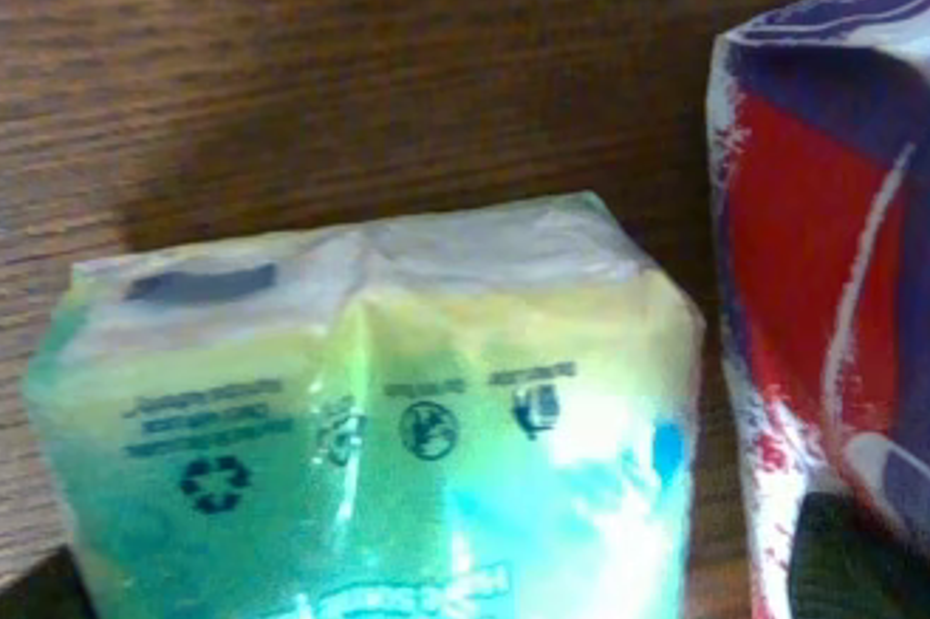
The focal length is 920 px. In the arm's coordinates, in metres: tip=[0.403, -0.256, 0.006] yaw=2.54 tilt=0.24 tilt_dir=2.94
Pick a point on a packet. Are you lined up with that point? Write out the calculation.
Packet: pixel (363, 411)
Where the gripper would land: (474, 553)
Error right in the image ≈ -0.013 m
Error up in the image ≈ 0.031 m
Image right, in the arm's axes = (cos(yaw), sin(yaw)) = (cos(2.54), sin(2.54)) = (-0.824, 0.566)
Image up, in the arm's axes = (-sin(yaw), cos(yaw)) = (-0.566, -0.824)
Move = error right · image right + error up · image up = -0.013 · (-0.824, 0.566) + 0.031 · (-0.566, -0.824) = (-0.007, -0.033) m
New position = tip + move = (0.403, -0.256) + (-0.007, -0.033) = (0.396, -0.289) m
Length of the move = √((-0.007)² + (-0.033)²) = 0.034 m
Lined up (within 0.02 m)? 0.034 ≥ 0.02, so no
